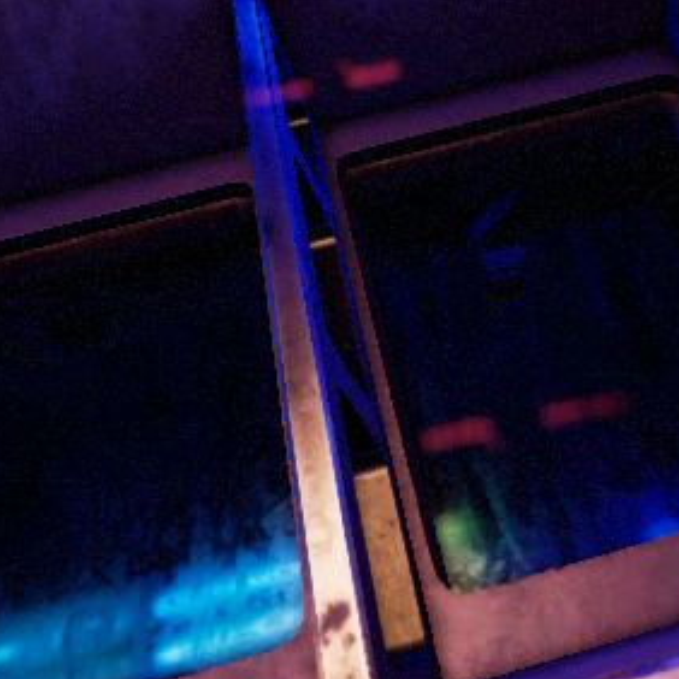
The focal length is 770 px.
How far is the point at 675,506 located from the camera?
57.6 inches

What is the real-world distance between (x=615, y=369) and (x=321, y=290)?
66 centimetres

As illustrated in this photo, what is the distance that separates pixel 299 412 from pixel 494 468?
65 cm

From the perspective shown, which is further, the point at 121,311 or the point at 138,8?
the point at 121,311

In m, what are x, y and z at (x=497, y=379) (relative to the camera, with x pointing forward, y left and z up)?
(1.70, -0.35, -0.08)

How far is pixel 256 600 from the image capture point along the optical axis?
1547 mm

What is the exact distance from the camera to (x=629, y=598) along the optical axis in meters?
1.23

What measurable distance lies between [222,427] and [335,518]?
837mm

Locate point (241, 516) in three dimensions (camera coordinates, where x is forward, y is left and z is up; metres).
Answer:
(1.65, 0.19, -0.34)

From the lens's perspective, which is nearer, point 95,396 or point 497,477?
point 497,477

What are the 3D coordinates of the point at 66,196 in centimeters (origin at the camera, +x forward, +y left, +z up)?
(208, 71, 39)

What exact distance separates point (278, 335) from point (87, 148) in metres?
1.14

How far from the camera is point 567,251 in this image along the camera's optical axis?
73.1 inches

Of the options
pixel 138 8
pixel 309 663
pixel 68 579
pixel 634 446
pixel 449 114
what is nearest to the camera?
pixel 309 663

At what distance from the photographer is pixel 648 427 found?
1.56 m

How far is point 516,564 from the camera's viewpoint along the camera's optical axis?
147 cm

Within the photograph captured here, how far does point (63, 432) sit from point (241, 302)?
495mm

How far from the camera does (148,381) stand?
1896 millimetres

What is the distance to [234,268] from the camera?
80.7 inches

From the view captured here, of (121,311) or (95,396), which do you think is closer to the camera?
(95,396)

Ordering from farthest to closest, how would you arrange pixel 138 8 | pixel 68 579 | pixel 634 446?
pixel 138 8 > pixel 68 579 > pixel 634 446

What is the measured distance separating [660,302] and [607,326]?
14cm

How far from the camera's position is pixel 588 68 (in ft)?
6.47
